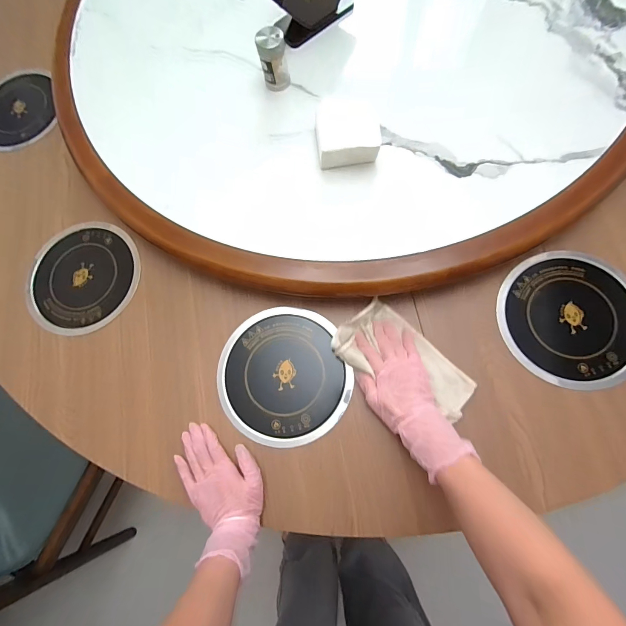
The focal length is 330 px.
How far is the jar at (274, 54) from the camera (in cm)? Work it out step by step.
Edge pixels: (267, 26), (279, 91)
Physical size: about 10.8 cm
Size in pixels = sqrt((279 - 267)^2 + (91 - 26)^2) = 66 px
Depth = focal length * physical size / size in pixels = 330 * 10.8 / 66 = 54.0 cm
